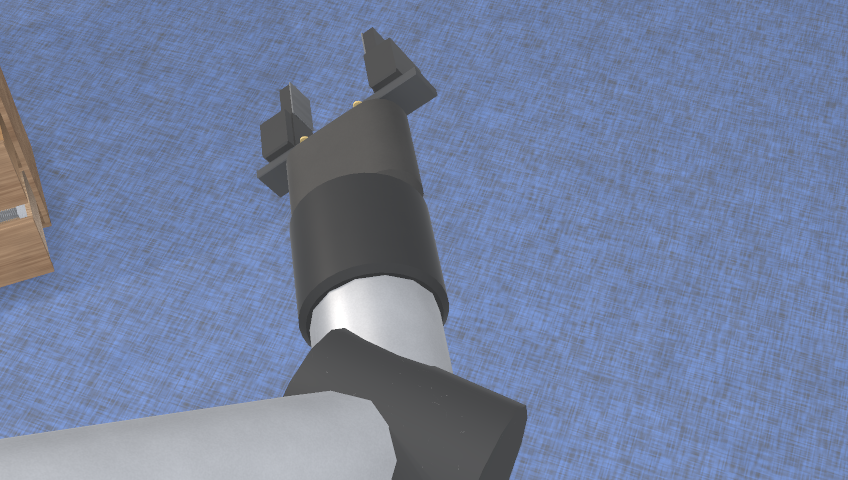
Camera-to-surface at column 786, row 87 range? Roughly is fine. Tell me briefly. Answer: About 7 feet.
camera to the surface at column 195, row 10 longer than camera to the surface at column 402, row 97? Answer: Yes
What distance separates the surface at column 402, row 97 from the surface at column 154, row 447? Roughly is fine. Tell me briefly. Answer: Roughly 1 foot.
How far back from the lens is the surface at column 250, row 217? Roughly is fine. Tell me briefly. Answer: 7 feet, roughly.
Is the surface at column 807, row 160 farther from the camera than the surface at column 399, row 60? Answer: Yes
distance from the surface at column 807, row 160 to the surface at column 250, row 217? Roughly is fine. Tell me briefly. Answer: Approximately 3 feet.
